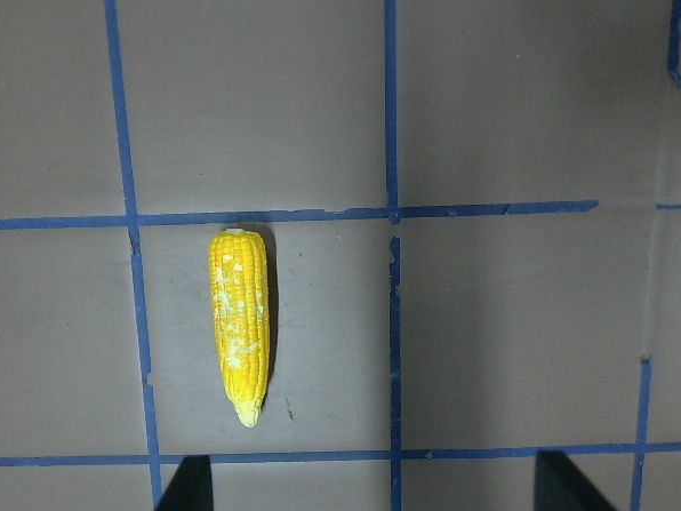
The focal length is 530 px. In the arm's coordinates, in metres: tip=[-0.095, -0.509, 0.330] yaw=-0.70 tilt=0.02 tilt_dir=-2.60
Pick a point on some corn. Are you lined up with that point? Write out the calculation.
Corn: pixel (237, 254)
Where the gripper would land: (346, 290)
Offset right in the picture: about -0.090 m
Offset up in the picture: about 0.040 m
Picture right, in the arm's axes = (cos(yaw), sin(yaw)) = (cos(-0.70), sin(-0.70)) = (0.765, -0.644)
Picture up, in the arm's axes = (-sin(yaw), cos(yaw)) = (0.644, 0.765)
Move = offset right * picture right + offset up * picture up = -0.090 * (0.765, -0.644) + 0.040 * (0.644, 0.765) = (-0.043, 0.089) m
Target = tip + move = (-0.095, -0.509) + (-0.043, 0.089) = (-0.138, -0.420) m
Length of the move = sqrt((-0.043)^2 + 0.089^2) = 0.099 m
Lined up (within 0.02 m)? 0.099 >= 0.02, so no
